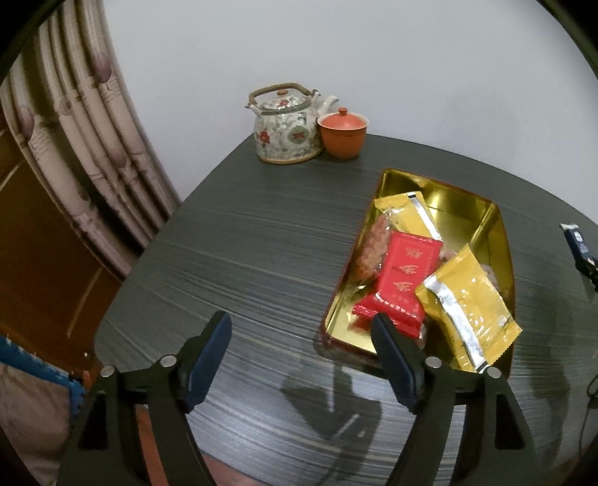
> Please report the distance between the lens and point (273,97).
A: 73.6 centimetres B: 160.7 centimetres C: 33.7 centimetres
C
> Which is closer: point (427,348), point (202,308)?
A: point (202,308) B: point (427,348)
B
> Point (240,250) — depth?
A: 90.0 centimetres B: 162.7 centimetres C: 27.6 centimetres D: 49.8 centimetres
C
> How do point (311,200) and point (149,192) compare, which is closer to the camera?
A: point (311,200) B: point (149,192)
A
